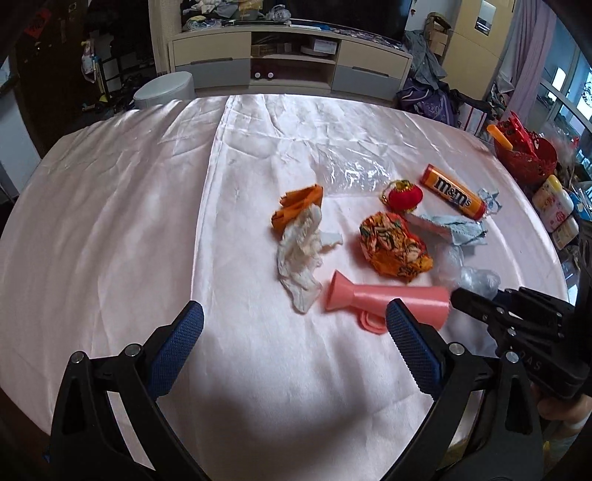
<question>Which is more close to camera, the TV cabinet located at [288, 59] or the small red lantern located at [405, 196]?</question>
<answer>The small red lantern, I think.</answer>
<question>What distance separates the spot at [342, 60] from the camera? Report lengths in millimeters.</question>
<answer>I'd say 1037 millimeters.</answer>
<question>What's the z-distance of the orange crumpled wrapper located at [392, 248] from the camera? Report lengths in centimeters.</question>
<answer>Approximately 16 centimeters.</answer>
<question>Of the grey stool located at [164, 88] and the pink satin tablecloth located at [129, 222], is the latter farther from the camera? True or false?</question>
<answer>False</answer>
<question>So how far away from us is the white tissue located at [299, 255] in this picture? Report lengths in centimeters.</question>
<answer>14 centimeters, roughly.</answer>
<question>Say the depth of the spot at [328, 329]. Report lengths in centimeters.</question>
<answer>15 centimeters or so.</answer>
